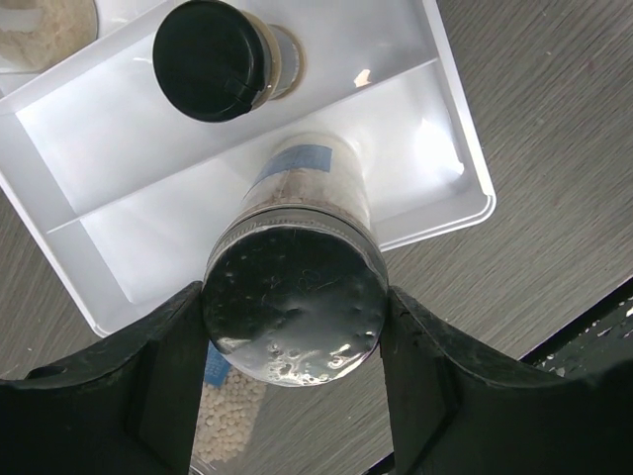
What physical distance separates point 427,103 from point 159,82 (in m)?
0.151

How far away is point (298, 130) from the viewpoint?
0.258 m

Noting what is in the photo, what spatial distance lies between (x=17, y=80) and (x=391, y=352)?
0.295m

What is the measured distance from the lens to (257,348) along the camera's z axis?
5.17 inches

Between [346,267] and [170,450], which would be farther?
[346,267]

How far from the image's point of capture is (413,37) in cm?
23.1

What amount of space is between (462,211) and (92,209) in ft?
0.810

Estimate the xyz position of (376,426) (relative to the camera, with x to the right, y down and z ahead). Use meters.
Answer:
(0.047, 0.148, 0.337)

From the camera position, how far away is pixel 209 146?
269 millimetres

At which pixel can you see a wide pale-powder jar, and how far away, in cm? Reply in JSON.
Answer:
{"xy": [311, 183], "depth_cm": 15.4}

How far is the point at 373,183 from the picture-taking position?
0.866ft

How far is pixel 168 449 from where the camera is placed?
96mm

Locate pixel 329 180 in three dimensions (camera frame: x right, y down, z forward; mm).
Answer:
(5, -22, 164)

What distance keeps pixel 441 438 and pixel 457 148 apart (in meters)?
0.202

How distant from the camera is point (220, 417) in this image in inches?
8.71

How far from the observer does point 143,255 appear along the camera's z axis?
1.004ft

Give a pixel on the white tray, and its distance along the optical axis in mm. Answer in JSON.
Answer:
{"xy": [128, 129], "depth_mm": 272}

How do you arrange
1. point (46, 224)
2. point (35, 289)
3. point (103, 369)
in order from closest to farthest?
point (103, 369), point (46, 224), point (35, 289)

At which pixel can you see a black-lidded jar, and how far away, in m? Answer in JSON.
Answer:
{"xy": [212, 59], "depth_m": 0.147}

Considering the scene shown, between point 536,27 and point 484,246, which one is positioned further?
point 484,246
